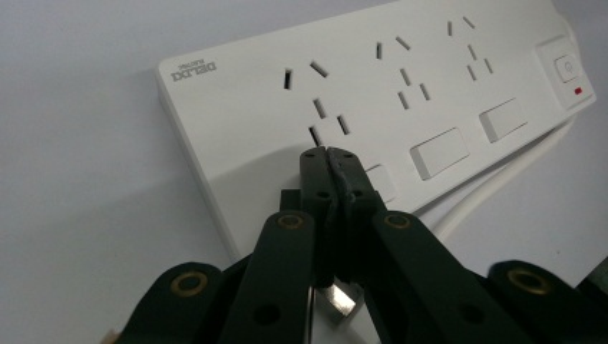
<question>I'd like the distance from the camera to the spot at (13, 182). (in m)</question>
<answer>0.103</answer>
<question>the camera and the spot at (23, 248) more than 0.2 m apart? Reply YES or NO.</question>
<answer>NO</answer>
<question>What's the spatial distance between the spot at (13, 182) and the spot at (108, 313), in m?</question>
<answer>0.054</answer>
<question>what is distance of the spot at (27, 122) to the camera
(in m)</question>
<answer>0.107</answer>
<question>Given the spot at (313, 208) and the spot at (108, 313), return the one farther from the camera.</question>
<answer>spot at (108, 313)</answer>
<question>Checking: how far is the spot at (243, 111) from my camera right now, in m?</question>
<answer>0.109</answer>
